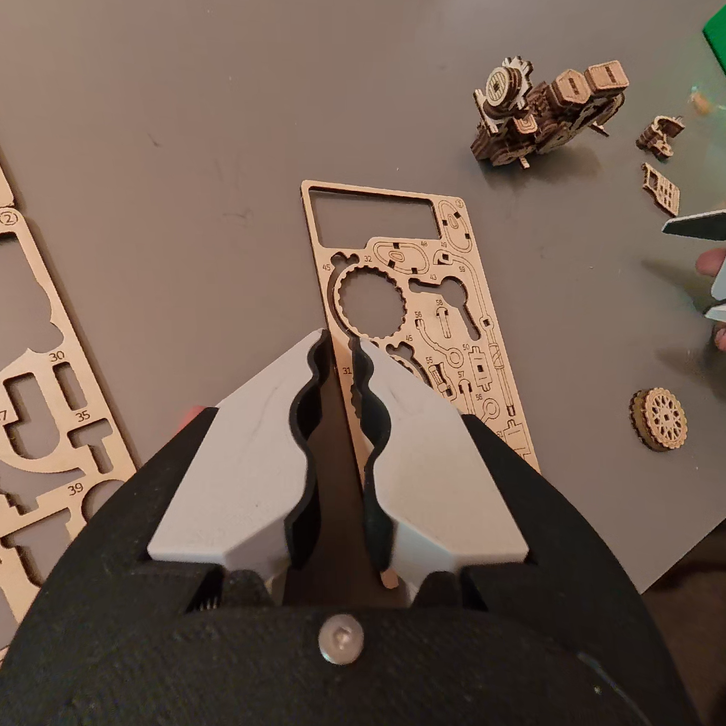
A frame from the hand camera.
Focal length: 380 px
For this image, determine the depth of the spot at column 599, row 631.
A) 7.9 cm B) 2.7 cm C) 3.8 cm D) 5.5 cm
D
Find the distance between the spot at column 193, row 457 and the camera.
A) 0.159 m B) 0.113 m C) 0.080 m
C
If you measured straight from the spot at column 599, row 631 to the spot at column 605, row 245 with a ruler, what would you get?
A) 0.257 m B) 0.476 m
A
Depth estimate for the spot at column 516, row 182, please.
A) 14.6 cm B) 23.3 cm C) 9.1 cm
B
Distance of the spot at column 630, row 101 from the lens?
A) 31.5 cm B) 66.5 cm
A
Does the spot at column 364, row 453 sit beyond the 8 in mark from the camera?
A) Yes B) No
B
